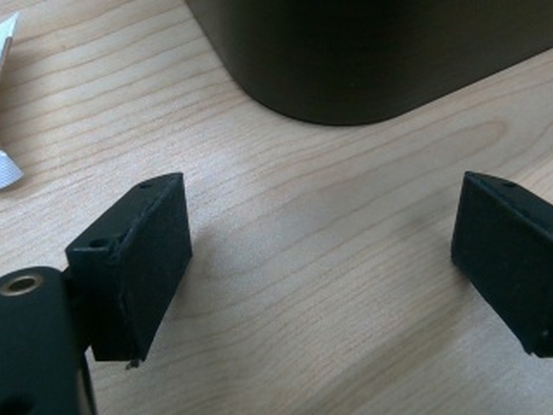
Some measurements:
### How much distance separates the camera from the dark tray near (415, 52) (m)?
0.094 m.

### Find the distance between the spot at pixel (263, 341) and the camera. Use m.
0.093 m.

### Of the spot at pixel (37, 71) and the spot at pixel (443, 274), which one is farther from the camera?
The spot at pixel (37, 71).

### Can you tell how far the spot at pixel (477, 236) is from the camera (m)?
0.082 m.

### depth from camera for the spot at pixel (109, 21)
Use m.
0.144 m.

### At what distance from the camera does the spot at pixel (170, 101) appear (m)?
0.126 m.

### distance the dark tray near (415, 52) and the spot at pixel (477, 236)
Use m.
0.049 m.

